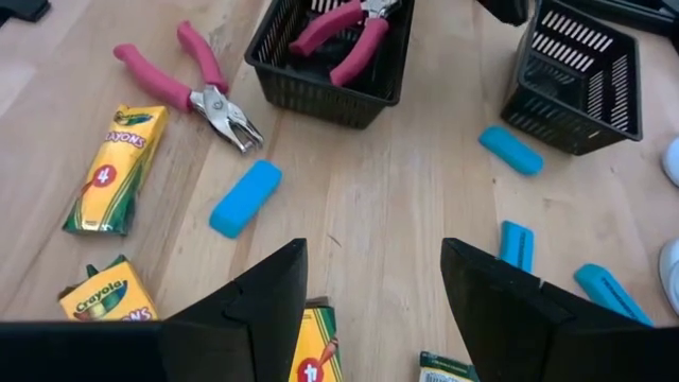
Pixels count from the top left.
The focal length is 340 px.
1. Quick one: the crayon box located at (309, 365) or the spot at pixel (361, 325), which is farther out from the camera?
The spot at pixel (361, 325).
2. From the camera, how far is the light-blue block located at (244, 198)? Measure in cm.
Approximately 23.4 cm.
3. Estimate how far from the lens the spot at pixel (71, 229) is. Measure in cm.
Approximately 20.4 cm.
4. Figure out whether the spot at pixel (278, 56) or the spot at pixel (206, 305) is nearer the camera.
The spot at pixel (206, 305).
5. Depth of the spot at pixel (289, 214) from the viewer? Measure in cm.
Approximately 24.8 cm.
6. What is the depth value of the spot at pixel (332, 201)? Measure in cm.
Approximately 26.0 cm.
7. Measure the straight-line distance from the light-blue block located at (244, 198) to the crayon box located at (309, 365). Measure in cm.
Approximately 11.2 cm.
